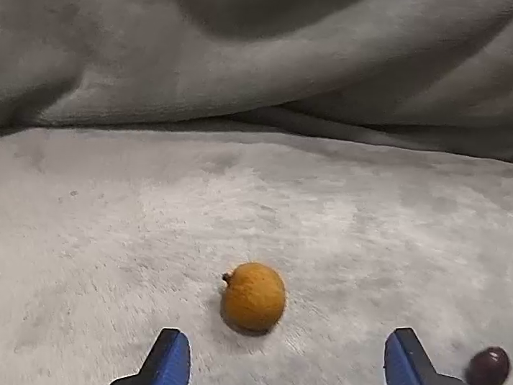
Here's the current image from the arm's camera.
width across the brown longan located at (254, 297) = 3 cm
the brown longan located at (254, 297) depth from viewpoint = 18 cm
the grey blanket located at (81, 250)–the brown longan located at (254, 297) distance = 8 cm
